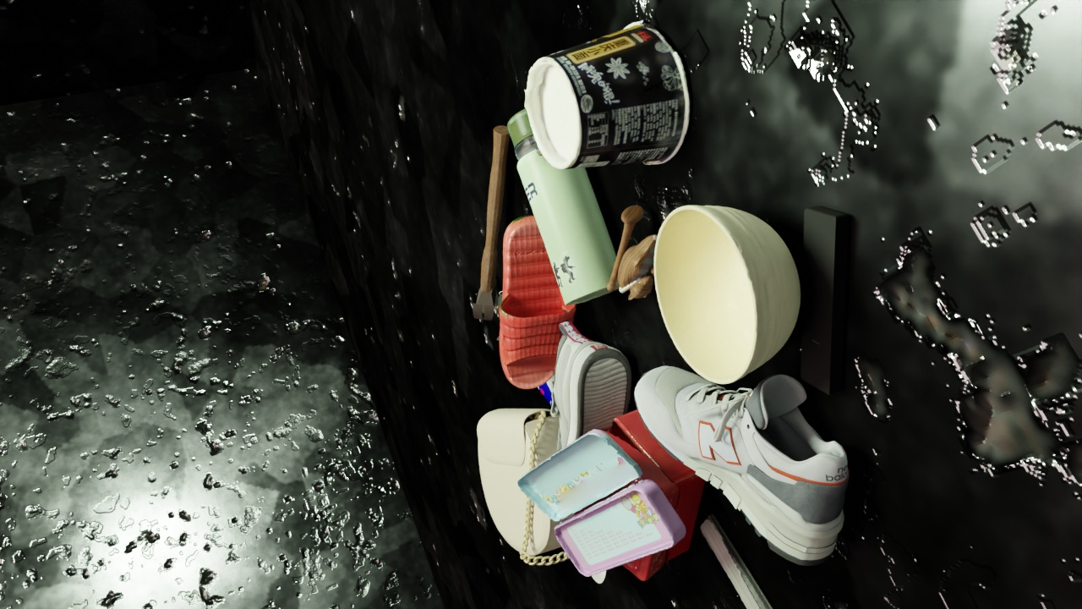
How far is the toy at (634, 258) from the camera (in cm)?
82.2
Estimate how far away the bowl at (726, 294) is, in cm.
65.0
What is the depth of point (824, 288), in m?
0.605
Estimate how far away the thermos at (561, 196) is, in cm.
90.3
